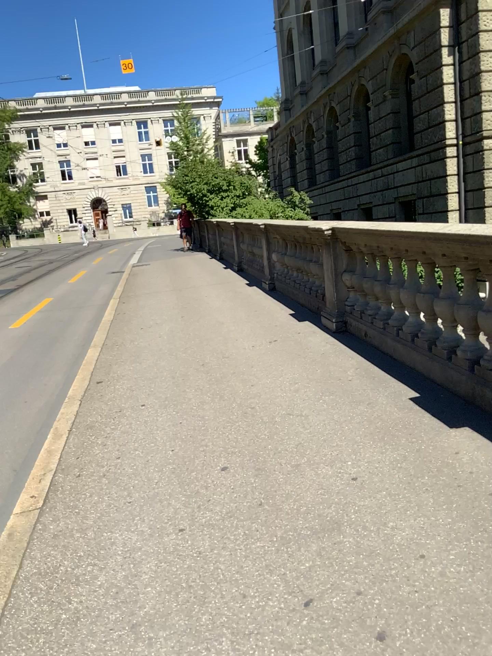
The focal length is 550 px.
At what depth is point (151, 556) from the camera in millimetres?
2312

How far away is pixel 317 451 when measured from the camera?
3.04 m

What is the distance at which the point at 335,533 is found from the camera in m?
2.30

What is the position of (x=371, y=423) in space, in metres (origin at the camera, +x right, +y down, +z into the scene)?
(0.75, 0.58, 3.29)

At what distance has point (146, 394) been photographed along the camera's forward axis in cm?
435

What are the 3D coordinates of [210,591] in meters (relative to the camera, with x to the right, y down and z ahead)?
(-0.14, 1.00, 2.05)

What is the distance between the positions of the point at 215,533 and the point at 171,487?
1.69 ft

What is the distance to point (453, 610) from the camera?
71.0 inches

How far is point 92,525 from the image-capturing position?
2.59 meters

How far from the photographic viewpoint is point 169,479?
2.95m

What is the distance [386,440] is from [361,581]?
1.13 meters

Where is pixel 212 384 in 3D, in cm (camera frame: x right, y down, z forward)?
(-28, 47, 441)

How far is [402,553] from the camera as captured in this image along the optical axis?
6.92 feet

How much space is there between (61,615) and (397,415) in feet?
7.03

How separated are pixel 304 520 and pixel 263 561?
0.31m

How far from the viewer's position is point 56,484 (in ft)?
9.94

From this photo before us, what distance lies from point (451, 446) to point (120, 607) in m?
1.79
